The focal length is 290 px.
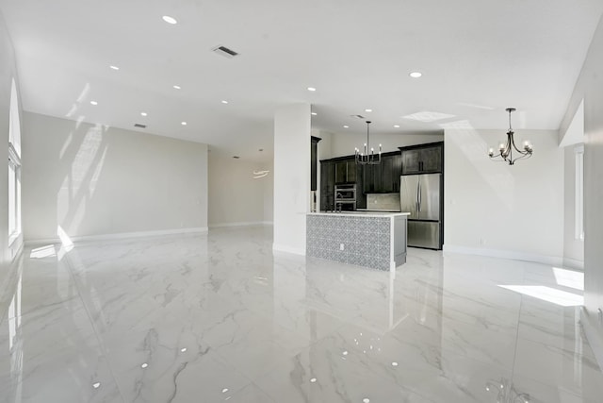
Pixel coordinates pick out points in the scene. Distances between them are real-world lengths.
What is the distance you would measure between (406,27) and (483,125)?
4144 millimetres

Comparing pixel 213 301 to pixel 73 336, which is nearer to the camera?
pixel 73 336

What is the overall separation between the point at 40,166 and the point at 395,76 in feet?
27.8

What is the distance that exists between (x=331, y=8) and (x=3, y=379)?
375cm

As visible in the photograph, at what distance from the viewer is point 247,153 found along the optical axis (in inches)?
468

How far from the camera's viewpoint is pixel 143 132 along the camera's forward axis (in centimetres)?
901

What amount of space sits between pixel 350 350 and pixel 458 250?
5426mm

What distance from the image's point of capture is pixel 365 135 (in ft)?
28.9

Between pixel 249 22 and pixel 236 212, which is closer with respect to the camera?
pixel 249 22

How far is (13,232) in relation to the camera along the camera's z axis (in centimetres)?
569

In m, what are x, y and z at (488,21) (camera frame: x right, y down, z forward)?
(1.71, -1.65, 2.68)

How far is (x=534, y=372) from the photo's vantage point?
2002 mm

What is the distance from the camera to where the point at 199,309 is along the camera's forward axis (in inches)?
121

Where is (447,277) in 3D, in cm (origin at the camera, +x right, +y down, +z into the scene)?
(226, 117, 453)

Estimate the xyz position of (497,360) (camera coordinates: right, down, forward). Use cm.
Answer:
(143, 116, 214)

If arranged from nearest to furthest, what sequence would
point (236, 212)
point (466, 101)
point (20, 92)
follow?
point (466, 101)
point (20, 92)
point (236, 212)

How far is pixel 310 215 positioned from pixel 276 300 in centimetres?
281

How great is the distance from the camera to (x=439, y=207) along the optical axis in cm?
695

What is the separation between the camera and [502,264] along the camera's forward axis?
5.45 metres

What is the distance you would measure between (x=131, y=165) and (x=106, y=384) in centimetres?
831

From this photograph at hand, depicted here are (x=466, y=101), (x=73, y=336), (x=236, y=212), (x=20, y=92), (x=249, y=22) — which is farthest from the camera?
(x=236, y=212)

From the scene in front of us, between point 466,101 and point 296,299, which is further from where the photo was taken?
point 466,101

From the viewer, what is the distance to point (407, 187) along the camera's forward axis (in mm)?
7434
